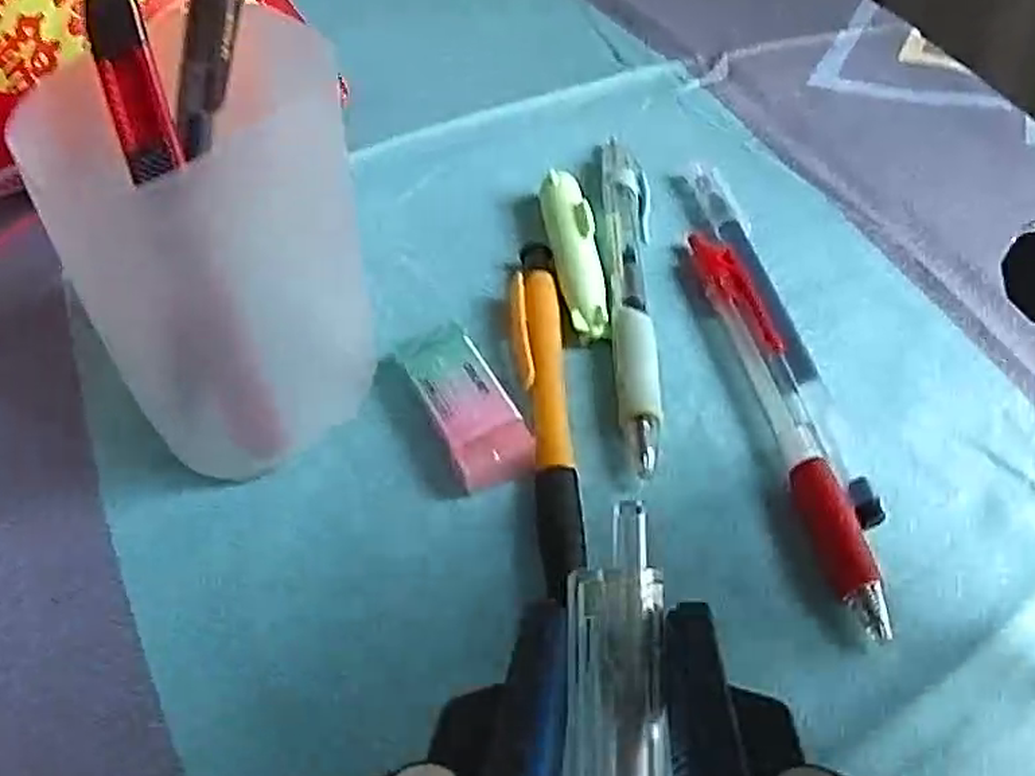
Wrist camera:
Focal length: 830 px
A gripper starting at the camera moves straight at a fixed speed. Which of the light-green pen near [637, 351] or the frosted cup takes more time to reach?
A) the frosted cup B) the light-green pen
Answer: B) the light-green pen
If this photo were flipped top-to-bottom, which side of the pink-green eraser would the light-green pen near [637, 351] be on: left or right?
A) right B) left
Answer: A) right
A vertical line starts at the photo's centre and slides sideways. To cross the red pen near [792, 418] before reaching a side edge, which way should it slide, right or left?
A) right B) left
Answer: A) right
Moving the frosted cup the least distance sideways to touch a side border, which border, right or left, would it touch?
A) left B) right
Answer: A) left
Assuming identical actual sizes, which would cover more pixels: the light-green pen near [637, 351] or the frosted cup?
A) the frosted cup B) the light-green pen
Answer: A) the frosted cup
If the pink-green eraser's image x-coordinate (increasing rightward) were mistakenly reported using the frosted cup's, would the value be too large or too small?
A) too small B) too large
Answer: A) too small
